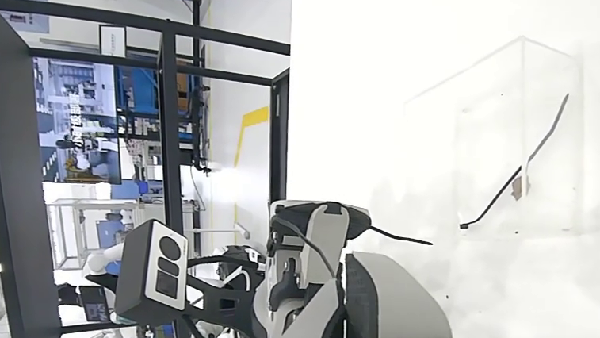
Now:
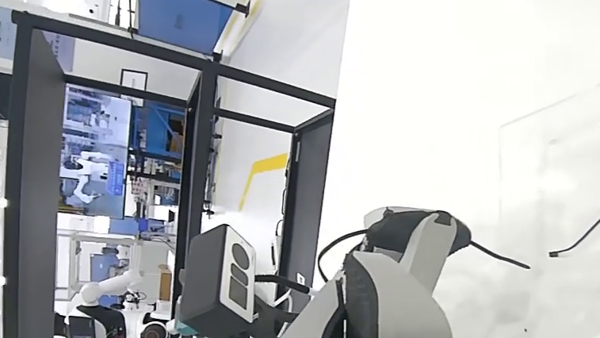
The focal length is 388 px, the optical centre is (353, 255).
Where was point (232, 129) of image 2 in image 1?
[221, 80]
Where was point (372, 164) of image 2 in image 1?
[323, 129]
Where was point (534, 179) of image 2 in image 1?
[450, 149]
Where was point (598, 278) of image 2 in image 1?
[500, 248]
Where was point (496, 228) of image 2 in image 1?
[422, 197]
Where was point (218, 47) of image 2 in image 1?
out of view
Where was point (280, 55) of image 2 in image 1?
out of view
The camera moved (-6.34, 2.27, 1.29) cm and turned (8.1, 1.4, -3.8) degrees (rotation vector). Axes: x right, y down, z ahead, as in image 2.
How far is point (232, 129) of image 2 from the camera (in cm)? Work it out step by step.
Match in image 1: (221, 80)
Lens distortion: small
Without the rotation = (221, 80) rotated by (-8.1, -1.4, 3.8) degrees = (227, 133)
Disparity in x = 227 − 232 = -5 px, too small to triangulate
Depth ≈ 406.7 cm
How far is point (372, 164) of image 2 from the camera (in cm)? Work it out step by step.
Match in image 1: (323, 129)
Lens distortion: small
Without the rotation = (323, 129) rotated by (-8.1, -1.4, 3.8) degrees = (321, 185)
Disparity in x = 321 − 372 = -51 px
Pixels from centre = 321 − 353 = -32 px
Depth = (focal length × move right − pixels from centre × move ahead) ÷ disparity = (388 × (-6.34) − (-32) × 1.29) ÷ (-51) = (-2459.92 − (-41.28)) ÷ (-51) = -2418.64 ÷ (-51) = 47.4 cm
